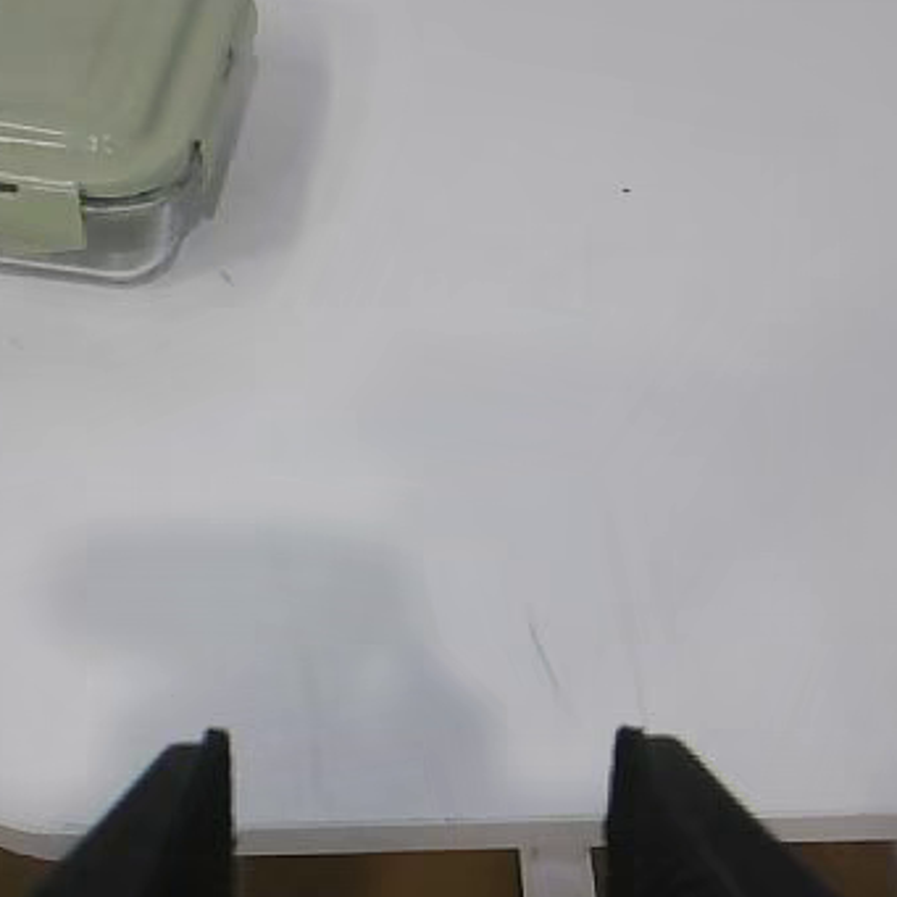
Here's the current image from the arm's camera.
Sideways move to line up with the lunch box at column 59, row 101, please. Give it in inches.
Looks like 4.0 inches left.
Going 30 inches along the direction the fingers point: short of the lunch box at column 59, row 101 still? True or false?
false
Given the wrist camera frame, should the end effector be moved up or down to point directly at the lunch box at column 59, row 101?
That's a move up.
